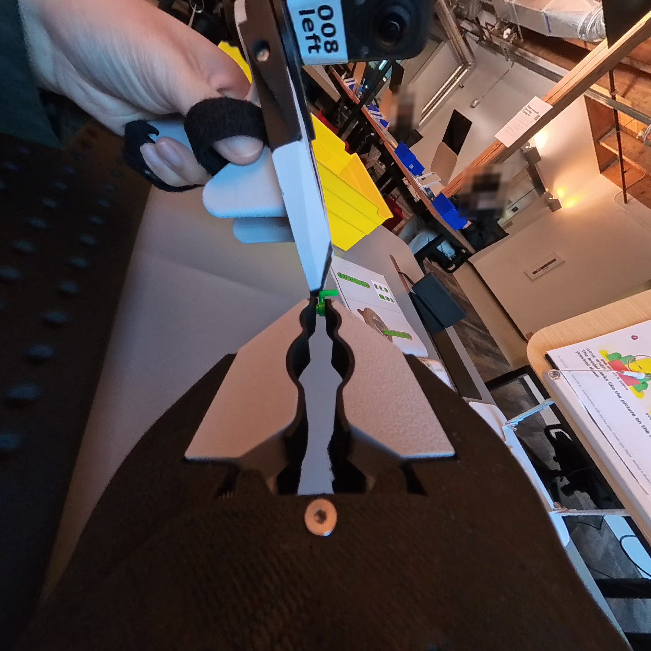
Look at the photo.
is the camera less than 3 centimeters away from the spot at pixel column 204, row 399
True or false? False.
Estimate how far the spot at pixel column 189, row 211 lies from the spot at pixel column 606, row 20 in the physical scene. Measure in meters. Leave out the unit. 3.793
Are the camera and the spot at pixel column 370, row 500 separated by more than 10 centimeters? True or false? False.
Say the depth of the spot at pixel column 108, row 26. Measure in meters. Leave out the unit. 0.124
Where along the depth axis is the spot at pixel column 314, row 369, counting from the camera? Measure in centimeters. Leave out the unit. 28.8
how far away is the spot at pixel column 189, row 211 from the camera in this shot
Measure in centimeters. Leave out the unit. 29.5
